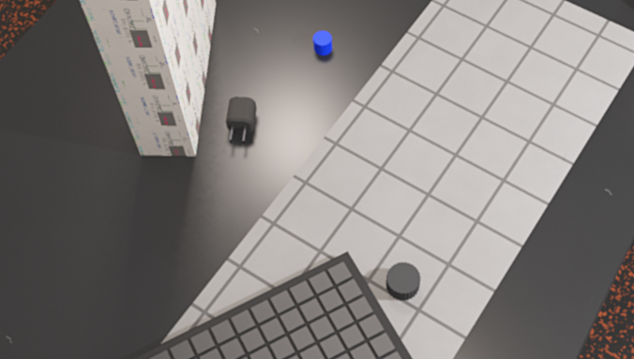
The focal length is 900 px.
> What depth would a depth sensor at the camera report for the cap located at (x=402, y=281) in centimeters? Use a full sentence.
The camera is separated from the cap located at (x=402, y=281) by 79.1 cm.
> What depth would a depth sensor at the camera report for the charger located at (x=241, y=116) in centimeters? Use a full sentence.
The camera is separated from the charger located at (x=241, y=116) by 87.6 cm.
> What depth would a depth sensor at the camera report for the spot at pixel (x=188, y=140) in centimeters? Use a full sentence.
The camera is separated from the spot at pixel (x=188, y=140) by 86.1 cm.
